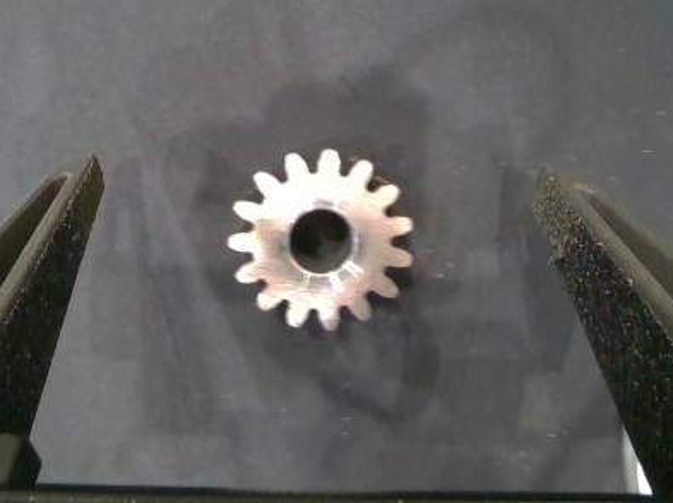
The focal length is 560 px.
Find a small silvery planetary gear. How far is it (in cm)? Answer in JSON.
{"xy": [319, 247], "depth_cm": 14.9}
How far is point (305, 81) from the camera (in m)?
0.148
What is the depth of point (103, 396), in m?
0.161
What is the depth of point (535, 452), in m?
0.157
